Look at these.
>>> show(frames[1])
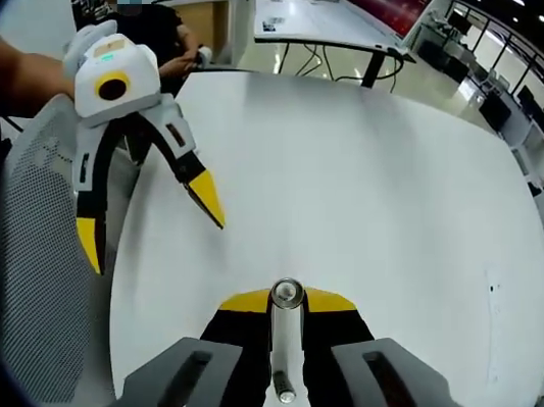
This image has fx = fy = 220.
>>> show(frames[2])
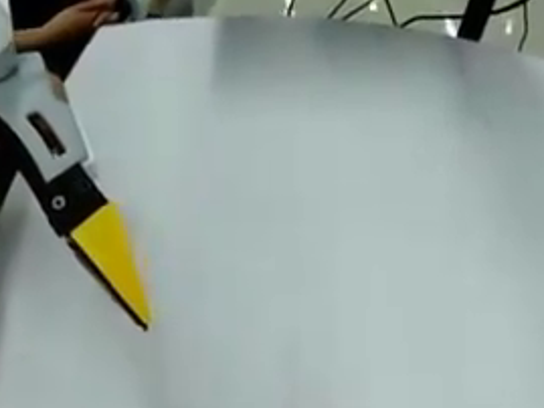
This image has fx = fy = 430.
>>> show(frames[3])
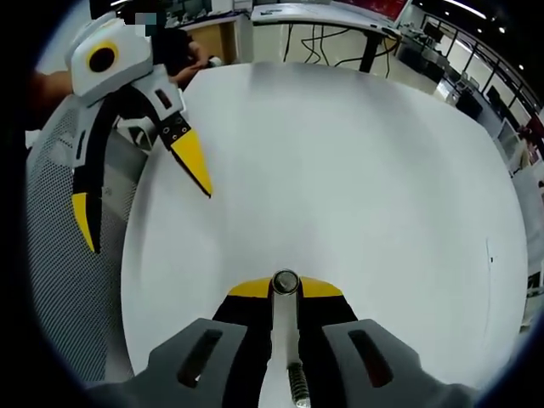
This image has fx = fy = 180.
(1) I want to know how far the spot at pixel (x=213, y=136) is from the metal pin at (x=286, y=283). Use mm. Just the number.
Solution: 198
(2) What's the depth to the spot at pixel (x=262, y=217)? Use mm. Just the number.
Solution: 170
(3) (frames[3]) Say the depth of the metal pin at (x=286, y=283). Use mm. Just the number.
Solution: 112
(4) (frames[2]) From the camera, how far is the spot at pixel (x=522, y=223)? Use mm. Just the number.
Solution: 267
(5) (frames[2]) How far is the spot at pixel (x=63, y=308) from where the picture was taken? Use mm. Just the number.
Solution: 218
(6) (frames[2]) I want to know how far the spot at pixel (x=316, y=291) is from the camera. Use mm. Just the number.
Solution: 228
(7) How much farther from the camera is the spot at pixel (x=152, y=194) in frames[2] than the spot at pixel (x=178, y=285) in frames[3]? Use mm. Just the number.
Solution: 134
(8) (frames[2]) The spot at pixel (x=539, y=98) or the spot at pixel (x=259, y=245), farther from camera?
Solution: spot at pixel (x=539, y=98)
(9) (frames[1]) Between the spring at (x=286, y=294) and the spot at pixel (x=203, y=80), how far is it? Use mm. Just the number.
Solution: 440
